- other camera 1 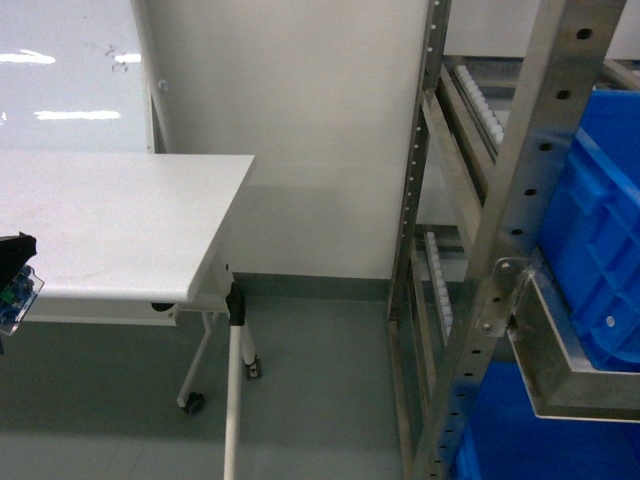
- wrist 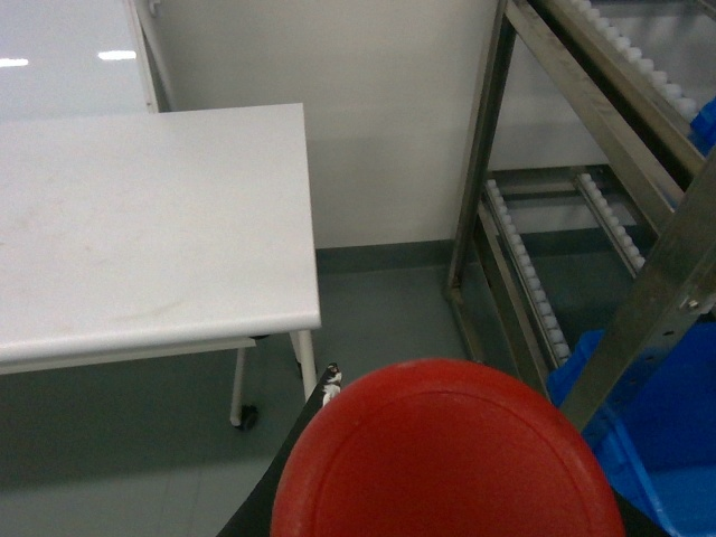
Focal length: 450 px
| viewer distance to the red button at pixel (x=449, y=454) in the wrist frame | 3 inches |
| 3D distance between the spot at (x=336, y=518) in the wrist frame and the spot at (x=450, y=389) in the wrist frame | 1 inch |
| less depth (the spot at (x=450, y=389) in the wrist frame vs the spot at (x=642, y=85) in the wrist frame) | the spot at (x=450, y=389) in the wrist frame |
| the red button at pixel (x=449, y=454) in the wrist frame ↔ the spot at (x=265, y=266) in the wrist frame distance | 18 inches |
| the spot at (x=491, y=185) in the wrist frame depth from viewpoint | 49 inches |
